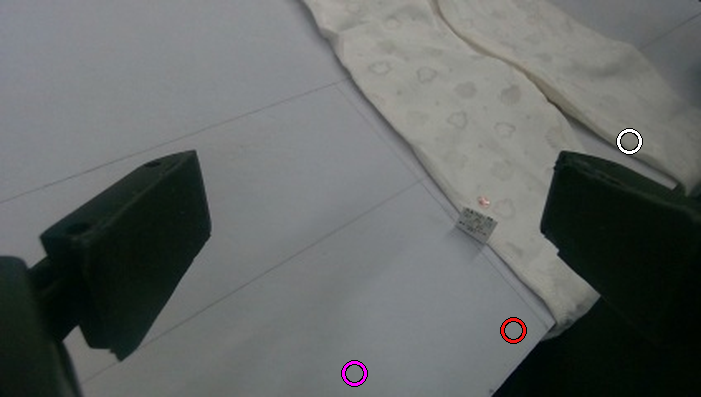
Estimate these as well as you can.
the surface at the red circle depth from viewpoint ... 7.3 inches.
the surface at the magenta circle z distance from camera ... 6.2 inches.
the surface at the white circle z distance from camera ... 10.8 inches.
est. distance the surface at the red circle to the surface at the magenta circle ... 3.4 inches.
